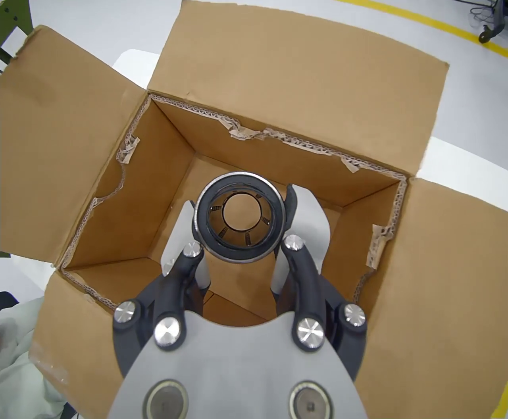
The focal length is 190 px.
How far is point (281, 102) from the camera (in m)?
0.19
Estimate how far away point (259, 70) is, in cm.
19.6
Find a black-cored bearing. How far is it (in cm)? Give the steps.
Location: (249, 245)
Edges: (194, 212), (285, 222)
Apparent size = √((285 − 194)² + (222 − 212)²) = 92 px
True size ≈ 4.8 cm
Depth = focal length × true size / apparent size = 190 × 4.8 / 92 = 9.9 cm
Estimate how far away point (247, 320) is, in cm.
27.9
